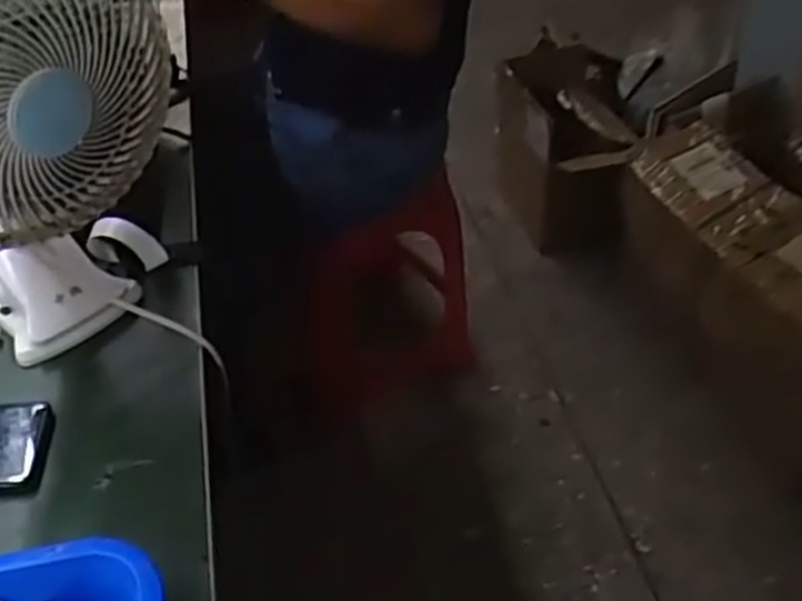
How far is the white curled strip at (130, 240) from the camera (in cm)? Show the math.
Opposite edges: (89, 233), (169, 257)
Actual size ≈ 7.0 cm
Size in the image = sqrt((169 - 89)^2 + (257 - 233)^2) = 84 px
Focal length ≈ 870 px
Distance from the camera = focal length * actual size / size in the image = 870 * 7.0 / 84 = 72.5 cm
